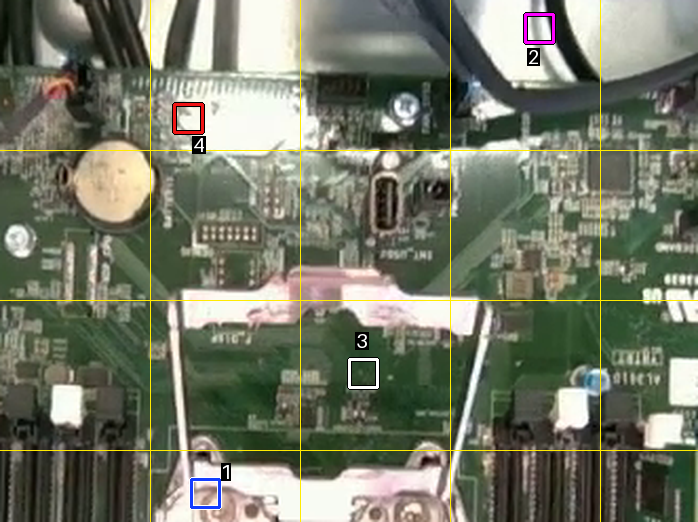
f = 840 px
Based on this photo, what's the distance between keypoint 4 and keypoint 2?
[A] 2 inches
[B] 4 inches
B

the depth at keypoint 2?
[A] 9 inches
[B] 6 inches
A

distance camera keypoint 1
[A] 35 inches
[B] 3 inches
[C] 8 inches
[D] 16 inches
C

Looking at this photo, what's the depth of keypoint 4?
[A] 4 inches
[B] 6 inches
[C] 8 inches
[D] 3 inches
C

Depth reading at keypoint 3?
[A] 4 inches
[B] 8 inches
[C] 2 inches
B

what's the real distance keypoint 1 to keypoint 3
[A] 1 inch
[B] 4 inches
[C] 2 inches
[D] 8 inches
C

